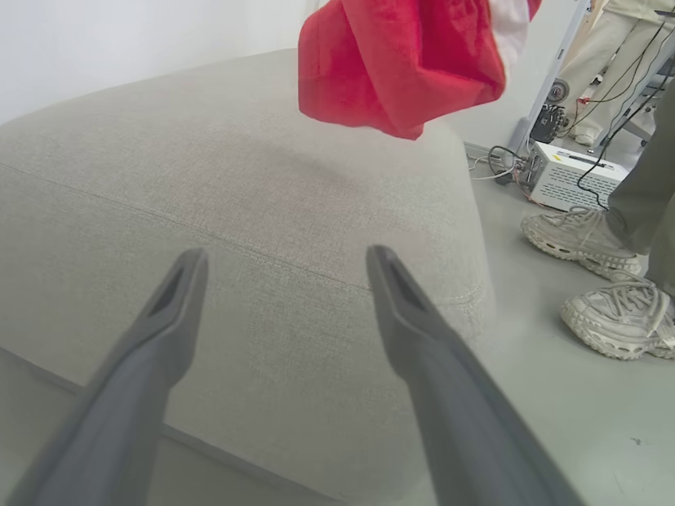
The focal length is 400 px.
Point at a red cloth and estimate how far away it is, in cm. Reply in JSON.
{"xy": [411, 42], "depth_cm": 25.0}
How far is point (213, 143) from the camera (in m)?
0.401
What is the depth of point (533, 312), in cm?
85.7
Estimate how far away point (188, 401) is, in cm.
37.2
